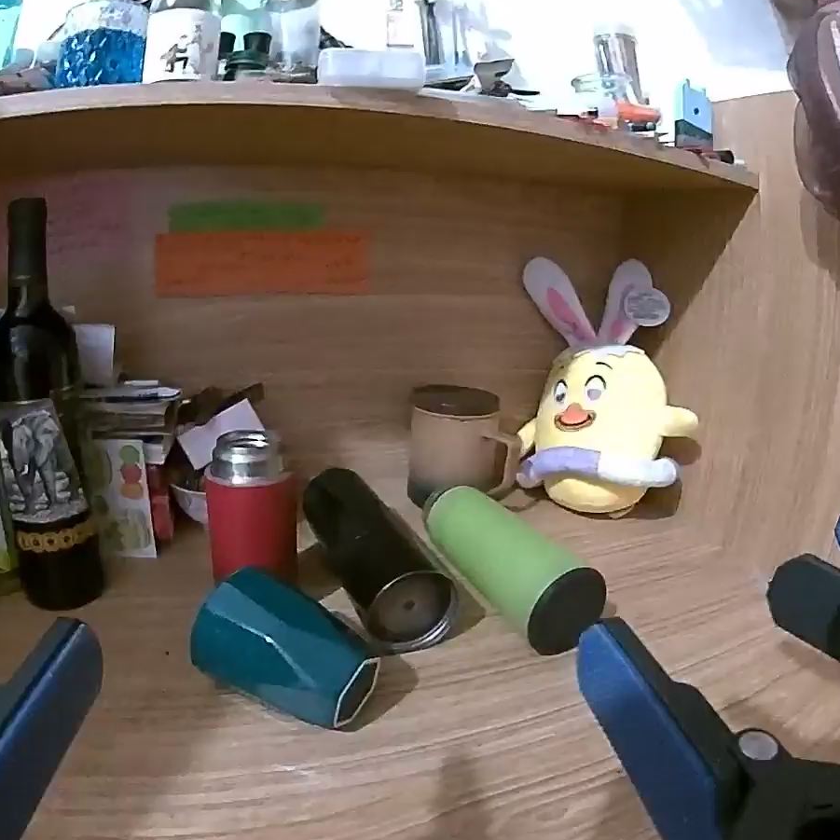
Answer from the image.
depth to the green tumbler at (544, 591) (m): 0.334
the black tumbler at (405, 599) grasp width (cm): 5.7
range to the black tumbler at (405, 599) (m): 0.361
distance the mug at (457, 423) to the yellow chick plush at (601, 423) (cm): 14.5
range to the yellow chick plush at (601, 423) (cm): 51.6
